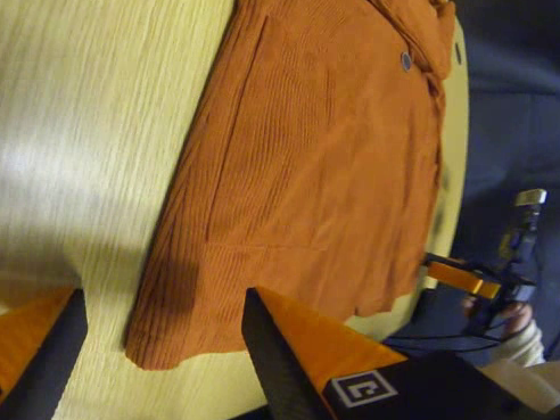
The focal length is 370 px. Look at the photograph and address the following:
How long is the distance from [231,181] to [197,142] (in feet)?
0.088

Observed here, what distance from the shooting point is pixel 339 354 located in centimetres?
9.8

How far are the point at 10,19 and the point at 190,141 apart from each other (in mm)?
90

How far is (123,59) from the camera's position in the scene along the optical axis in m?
0.113

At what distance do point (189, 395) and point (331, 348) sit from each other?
0.482 ft

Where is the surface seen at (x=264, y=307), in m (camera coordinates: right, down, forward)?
(-0.004, 0.040, 0.128)

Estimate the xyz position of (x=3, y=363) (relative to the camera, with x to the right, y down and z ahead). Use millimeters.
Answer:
(-64, 50, 66)

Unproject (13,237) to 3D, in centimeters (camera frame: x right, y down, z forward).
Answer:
(-8.8, 1.4, 9.9)

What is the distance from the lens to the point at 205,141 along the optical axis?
0.488 ft

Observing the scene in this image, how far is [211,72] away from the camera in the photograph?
146 millimetres

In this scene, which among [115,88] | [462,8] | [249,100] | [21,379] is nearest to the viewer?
[21,379]

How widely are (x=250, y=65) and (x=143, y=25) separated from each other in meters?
0.057

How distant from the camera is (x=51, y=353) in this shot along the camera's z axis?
79mm

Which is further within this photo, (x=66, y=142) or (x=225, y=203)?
(x=225, y=203)

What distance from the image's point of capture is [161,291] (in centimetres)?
15.2

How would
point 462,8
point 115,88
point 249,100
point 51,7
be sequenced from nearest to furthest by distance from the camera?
point 51,7 → point 115,88 → point 249,100 → point 462,8

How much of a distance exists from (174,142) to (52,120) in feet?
0.171

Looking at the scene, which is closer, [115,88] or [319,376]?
[319,376]

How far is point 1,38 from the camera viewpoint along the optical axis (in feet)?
0.251

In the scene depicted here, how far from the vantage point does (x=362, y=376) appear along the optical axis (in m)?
0.084

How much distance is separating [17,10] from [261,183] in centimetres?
13.5

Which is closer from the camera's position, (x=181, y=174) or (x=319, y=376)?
(x=319, y=376)

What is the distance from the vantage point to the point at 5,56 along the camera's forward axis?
0.080 m
